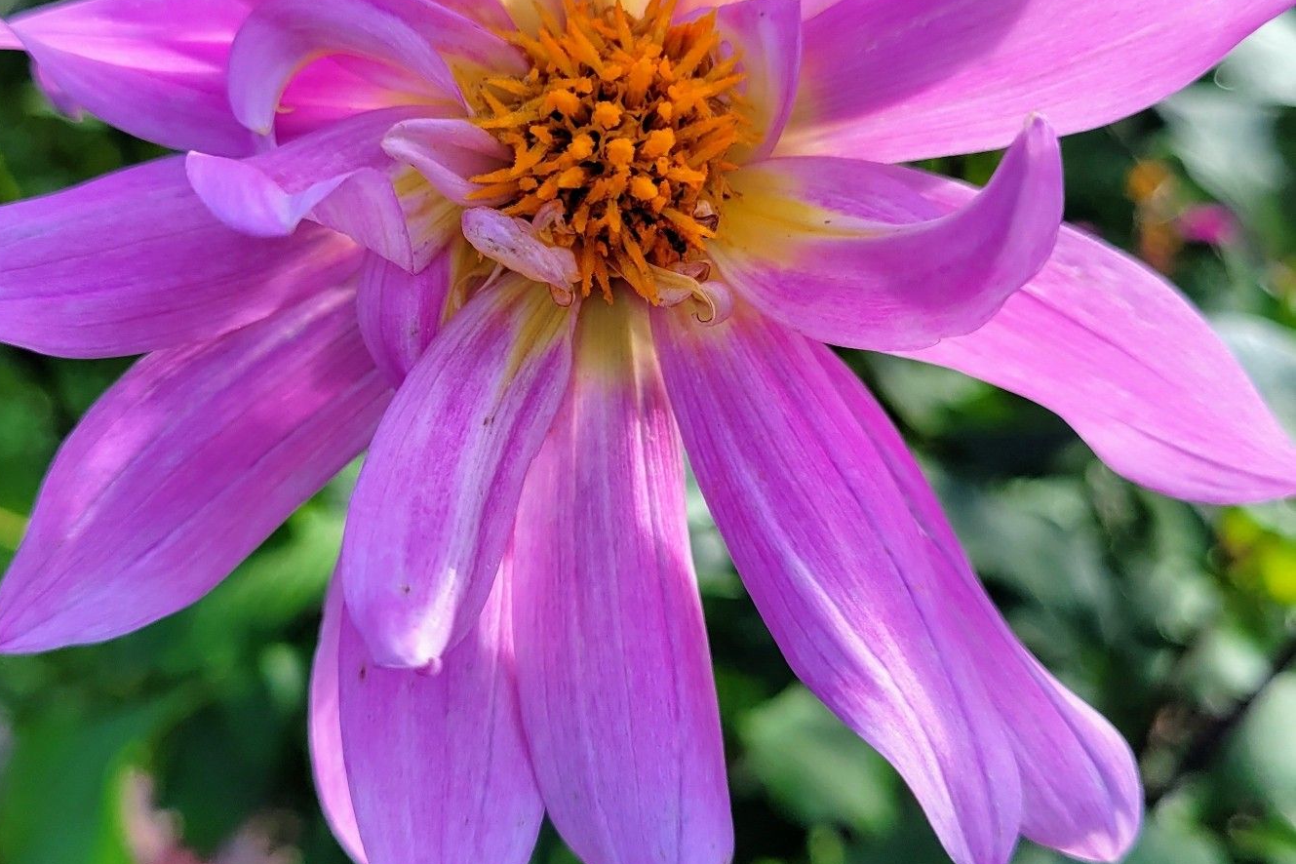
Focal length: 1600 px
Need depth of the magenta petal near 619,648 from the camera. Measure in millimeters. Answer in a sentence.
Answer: The magenta petal near 619,648 is at a depth of 123 mm.
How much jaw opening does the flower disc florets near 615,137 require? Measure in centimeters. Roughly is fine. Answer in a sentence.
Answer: The width across the flower disc florets near 615,137 works out to 2 cm.
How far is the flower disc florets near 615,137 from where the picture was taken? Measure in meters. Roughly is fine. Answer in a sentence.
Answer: From the viewpoint of this photo, the flower disc florets near 615,137 is 0.14 m away.
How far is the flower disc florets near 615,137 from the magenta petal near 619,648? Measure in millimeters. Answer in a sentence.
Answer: As the crow flies, the flower disc florets near 615,137 to the magenta petal near 619,648 is 42 mm.
